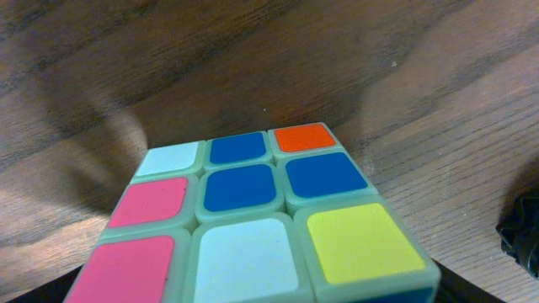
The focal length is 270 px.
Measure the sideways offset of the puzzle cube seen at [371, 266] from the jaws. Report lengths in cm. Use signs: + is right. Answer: 1.8
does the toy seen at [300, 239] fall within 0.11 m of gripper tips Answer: yes
